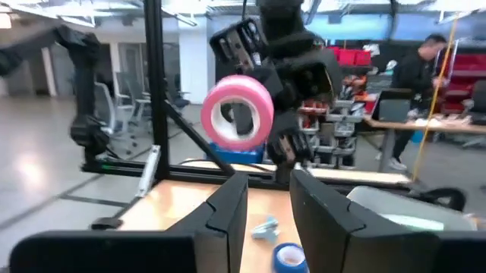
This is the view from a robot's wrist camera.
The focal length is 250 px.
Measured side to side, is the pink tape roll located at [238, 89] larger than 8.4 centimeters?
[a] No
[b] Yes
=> a
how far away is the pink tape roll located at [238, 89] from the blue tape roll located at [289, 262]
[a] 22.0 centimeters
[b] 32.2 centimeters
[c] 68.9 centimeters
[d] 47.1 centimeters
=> b
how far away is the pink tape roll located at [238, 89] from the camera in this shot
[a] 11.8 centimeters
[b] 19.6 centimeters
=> b
